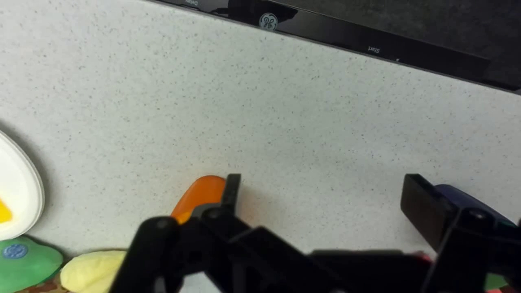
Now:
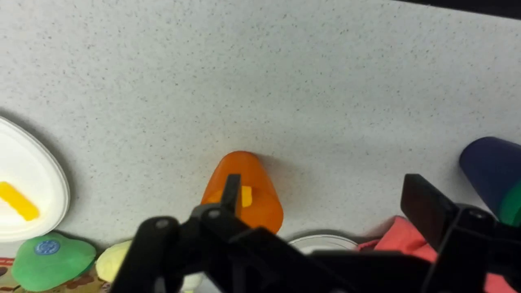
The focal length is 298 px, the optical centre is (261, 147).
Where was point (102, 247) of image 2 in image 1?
[70, 256]
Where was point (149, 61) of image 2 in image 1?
[135, 86]
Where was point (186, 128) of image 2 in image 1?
[163, 149]
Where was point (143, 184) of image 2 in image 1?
[117, 198]
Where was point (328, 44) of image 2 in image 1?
[300, 87]
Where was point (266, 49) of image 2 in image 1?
[243, 86]
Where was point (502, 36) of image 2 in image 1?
[456, 96]
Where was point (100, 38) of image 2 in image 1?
[91, 61]
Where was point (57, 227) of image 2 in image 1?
[27, 231]
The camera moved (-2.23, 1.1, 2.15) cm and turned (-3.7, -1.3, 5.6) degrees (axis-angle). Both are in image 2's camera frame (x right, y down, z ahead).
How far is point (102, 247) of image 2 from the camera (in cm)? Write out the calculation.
In image 1: (70, 256)
Lens distortion: small
With the camera's turn undone = (70, 256) rotated by (3.7, 1.3, -5.6) degrees = (94, 250)
Disparity in x = 94 − 102 = -8 px, too small to triangulate
Depth ≈ 38.8 cm
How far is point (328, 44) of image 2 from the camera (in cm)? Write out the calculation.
In image 1: (300, 87)
Lens distortion: small
With the camera's turn undone = (300, 87) rotated by (3.7, 1.3, -5.6) degrees = (300, 63)
Disparity in x = 300 − 328 = -28 px
Pixels from centre = 300 − 261 = 39 px
Depth = (focal length × move right − pixels from centre × move ahead) ÷ disparity = (298 × (-2.23) − 39 × 2.15) ÷ (-28) = (-664.54 − 83.85) ÷ (-28) = -748.39 ÷ (-28) = 26.7 cm
